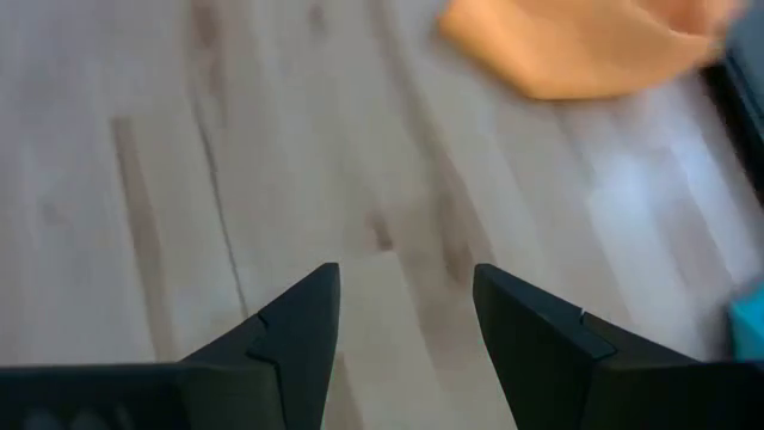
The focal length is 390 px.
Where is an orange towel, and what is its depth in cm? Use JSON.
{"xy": [574, 48], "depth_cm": 26.0}
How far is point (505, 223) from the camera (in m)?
0.238
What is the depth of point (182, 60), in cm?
22.2
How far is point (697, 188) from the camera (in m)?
0.272
